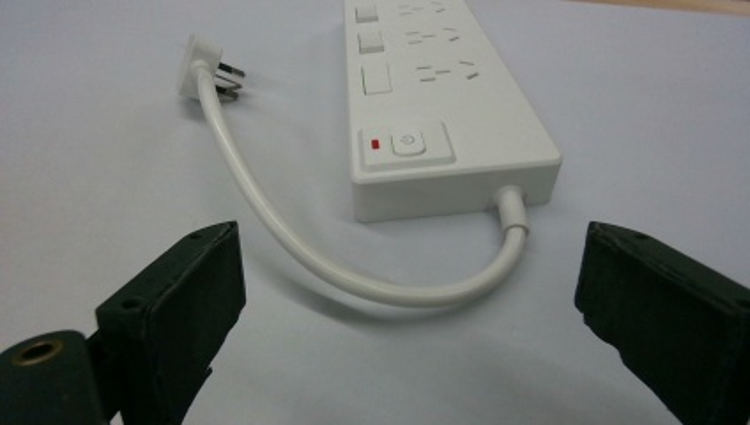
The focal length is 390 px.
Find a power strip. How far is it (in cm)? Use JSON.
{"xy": [448, 137], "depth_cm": 16.6}
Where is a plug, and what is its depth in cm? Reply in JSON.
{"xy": [202, 54], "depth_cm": 21.7}
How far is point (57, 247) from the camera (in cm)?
17.1
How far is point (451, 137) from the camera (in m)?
0.166
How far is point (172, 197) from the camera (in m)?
0.187
